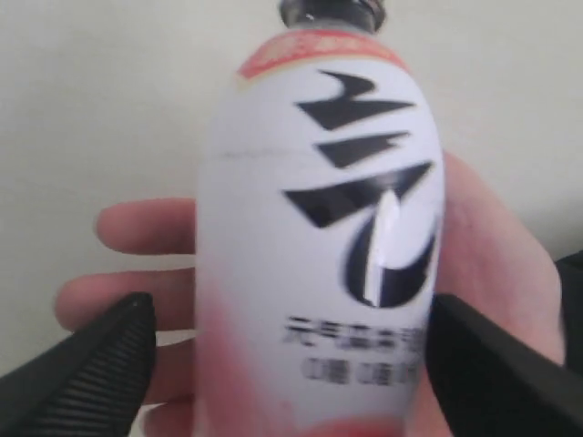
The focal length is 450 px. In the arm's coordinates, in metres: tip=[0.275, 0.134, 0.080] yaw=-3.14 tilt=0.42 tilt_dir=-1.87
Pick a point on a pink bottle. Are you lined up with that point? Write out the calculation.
Pink bottle: at (320, 228)
Where the gripper would land: (296, 327)
Gap right in the picture ~ -0.001 m
Gap up in the picture ~ 0.026 m
Picture right, in the arm's axes = (cos(yaw), sin(yaw)) = (cos(-3.14), sin(-3.14)) = (-1.000, -0.002)
Picture up, in the arm's axes = (-sin(yaw), cos(yaw)) = (0.002, -1.000)
Move = gap right * picture right + gap up * picture up = -0.001 * (-1.000, -0.002) + 0.026 * (0.002, -1.000) = (0.001, -0.026) m
Goal = tip + move = (0.275, 0.134) + (0.001, -0.026) = (0.276, 0.108) m
Length of the move = sqrt(0.001**2 + (-0.026)**2) = 0.026 m
Lined up (within 0.02 m)? 0.026 >= 0.02, so no
